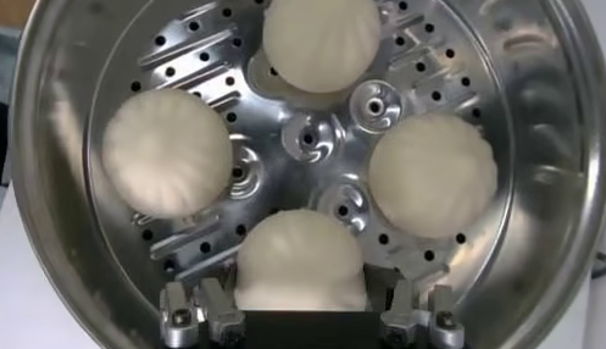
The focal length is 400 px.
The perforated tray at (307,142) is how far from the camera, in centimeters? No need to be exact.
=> 27 cm
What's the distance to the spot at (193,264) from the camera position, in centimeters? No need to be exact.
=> 25 cm
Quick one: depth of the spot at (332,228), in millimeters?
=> 238 mm
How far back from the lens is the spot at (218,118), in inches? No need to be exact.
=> 9 in
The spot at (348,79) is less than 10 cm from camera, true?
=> No
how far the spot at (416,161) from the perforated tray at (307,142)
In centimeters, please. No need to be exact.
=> 7 cm
